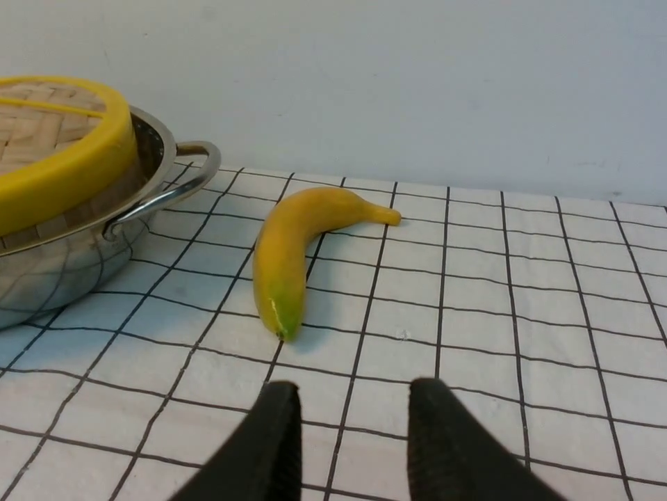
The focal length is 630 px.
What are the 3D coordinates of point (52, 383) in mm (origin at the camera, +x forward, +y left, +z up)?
(349, 155, -74)

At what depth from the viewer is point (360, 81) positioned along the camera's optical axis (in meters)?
0.549

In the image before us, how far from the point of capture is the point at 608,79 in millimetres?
517

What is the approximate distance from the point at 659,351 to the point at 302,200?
26.2 cm

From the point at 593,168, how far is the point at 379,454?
0.363 m

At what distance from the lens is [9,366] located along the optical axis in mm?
360

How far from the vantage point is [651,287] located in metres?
0.453

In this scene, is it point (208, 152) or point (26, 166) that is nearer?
point (26, 166)

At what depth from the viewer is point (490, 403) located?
34.9 centimetres

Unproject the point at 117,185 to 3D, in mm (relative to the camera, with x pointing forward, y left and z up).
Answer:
(413, 141, 42)

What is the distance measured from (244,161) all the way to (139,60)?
12.9 cm

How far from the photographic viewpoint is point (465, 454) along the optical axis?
8.7 cm

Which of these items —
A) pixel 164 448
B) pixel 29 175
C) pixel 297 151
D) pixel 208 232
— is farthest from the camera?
pixel 297 151

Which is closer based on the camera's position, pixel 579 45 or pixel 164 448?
pixel 164 448

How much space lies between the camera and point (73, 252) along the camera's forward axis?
1.211ft

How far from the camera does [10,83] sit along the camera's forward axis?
1.496ft

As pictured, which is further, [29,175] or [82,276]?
[82,276]

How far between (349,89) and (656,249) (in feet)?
0.931

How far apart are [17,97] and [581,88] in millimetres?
428

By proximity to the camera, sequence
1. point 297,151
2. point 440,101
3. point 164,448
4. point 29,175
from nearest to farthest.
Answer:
1. point 164,448
2. point 29,175
3. point 440,101
4. point 297,151

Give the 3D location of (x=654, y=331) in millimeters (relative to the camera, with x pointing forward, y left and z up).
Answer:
(410, -209, -53)

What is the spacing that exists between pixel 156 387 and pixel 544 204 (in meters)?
0.371

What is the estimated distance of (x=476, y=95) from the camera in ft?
1.771
